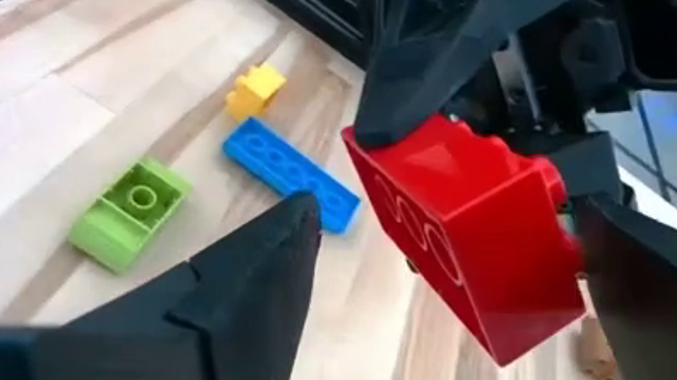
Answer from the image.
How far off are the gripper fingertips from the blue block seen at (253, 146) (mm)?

Approximately 271 mm.

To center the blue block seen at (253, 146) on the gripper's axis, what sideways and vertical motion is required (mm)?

To line the gripper up with the blue block seen at (253, 146) in its own frame, it should move 104 mm to the left and 85 mm down.

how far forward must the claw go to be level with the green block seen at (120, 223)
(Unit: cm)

About 14.0 cm.

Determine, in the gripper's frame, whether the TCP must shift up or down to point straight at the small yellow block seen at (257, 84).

It's down.

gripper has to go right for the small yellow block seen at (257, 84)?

Nope.

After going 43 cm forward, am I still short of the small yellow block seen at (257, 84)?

Nope.

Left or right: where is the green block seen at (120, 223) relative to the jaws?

Pretty sure it's left.

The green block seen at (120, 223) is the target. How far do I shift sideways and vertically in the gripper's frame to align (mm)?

The gripper should go 146 mm to the left and 86 mm down.

